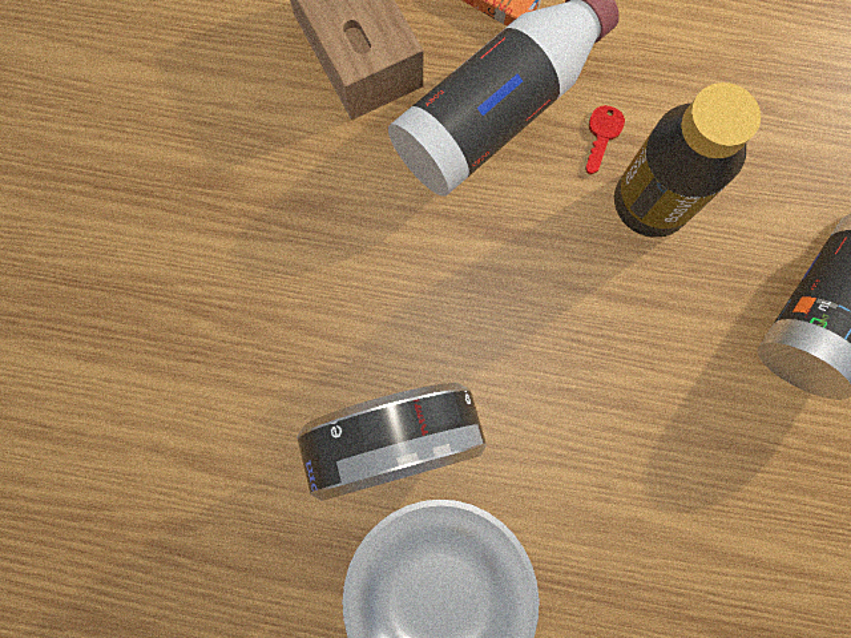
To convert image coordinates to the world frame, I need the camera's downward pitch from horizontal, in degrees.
78 deg.

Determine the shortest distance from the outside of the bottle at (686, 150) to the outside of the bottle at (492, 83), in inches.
2.1 inches.

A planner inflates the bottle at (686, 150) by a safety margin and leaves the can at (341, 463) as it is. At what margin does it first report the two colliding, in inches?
5.4 inches.

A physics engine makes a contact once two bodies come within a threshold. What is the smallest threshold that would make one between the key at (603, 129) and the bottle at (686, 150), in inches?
0.5 inches.

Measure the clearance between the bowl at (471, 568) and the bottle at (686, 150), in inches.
7.0 inches.

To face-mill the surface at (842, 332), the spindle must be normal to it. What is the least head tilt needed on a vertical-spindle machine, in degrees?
6 deg.

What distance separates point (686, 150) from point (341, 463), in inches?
8.2 inches.

